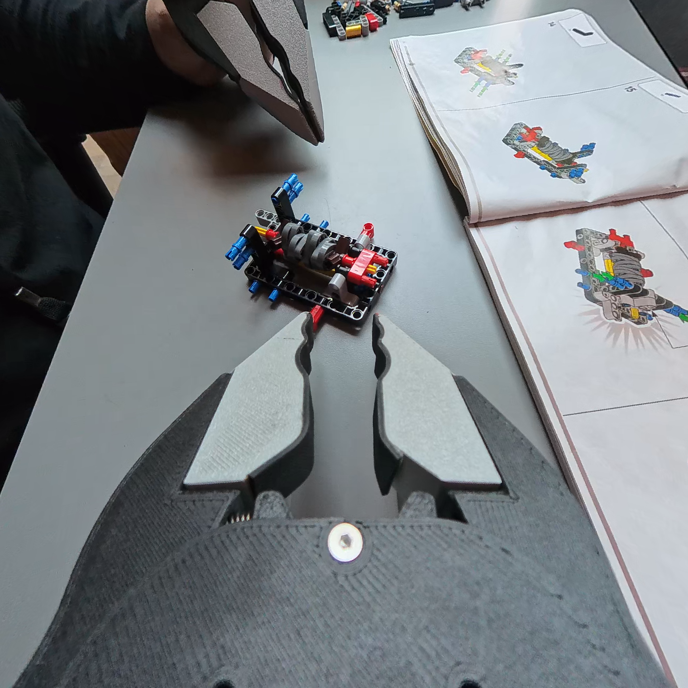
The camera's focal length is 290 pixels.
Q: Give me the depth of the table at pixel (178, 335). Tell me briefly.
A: 18.6 centimetres from the camera.
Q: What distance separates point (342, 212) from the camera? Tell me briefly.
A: Roughly 21.7 centimetres from the viewpoint.
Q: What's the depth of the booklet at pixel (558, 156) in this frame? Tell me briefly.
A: Around 21.1 centimetres.
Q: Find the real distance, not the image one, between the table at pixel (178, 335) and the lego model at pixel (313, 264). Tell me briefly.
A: Approximately 9.9 centimetres.
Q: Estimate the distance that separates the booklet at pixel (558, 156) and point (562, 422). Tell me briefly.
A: My estimate is 19.5 centimetres.
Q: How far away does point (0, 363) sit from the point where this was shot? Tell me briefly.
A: 20.5 centimetres from the camera.
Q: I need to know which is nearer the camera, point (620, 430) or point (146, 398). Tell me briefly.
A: Point (620, 430) is closer to the camera.
